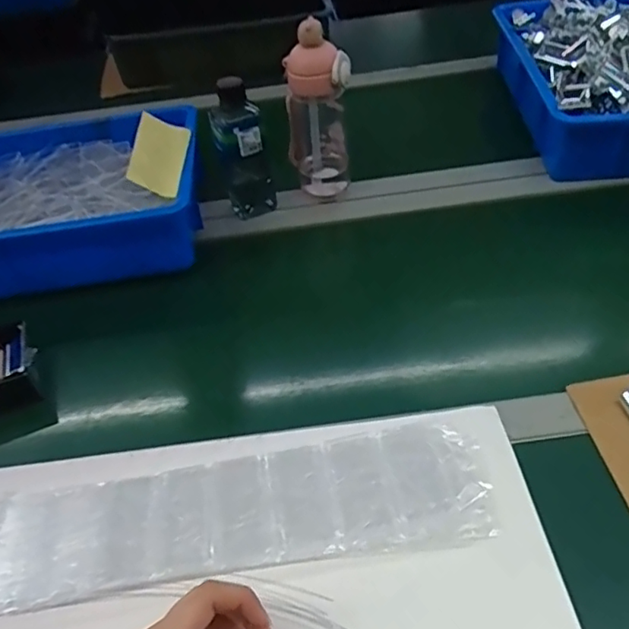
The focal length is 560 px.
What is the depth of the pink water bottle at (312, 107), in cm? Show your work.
Edge pixels: (316, 18), (316, 197)
Physical size: about 21.9 cm
Size in the image = 197 - 18 = 179 px
Distance = focal length * physical size / size in the image = 560 * 21.9 / 179 = 68.5 cm
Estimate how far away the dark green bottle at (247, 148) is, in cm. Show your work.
Edge pixels: (226, 76), (254, 217)
Physical size: about 17.7 cm
Size in the image = sqrt((254 - 226)^2 + (217 - 76)^2) = 144 px
Distance = focal length * physical size / size in the image = 560 * 17.7 / 144 = 68.8 cm
